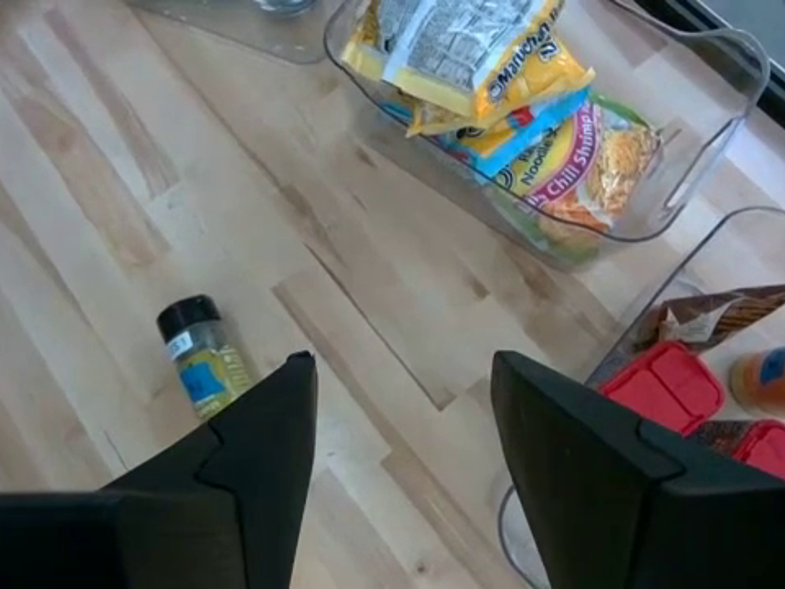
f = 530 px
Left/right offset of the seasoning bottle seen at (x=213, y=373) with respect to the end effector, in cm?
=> The off-center distance of the seasoning bottle seen at (x=213, y=373) from the gripper centerline is 12 centimetres left.
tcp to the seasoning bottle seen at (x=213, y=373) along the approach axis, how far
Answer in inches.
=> Looking down the gripper's axis, the fingertips are behind the seasoning bottle seen at (x=213, y=373) by 9 inches.
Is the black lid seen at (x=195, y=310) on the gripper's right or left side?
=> With the gripper as reference, the black lid seen at (x=195, y=310) sits to the left.
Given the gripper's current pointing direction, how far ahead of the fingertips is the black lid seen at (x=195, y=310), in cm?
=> Only counting the approach direction, the black lid seen at (x=195, y=310) is forward of the fingertip plane by 26 centimetres.
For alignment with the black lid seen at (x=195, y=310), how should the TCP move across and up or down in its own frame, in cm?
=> To center the black lid seen at (x=195, y=310) on the tool axis, the gripper moves 13 centimetres left and 9 centimetres down.
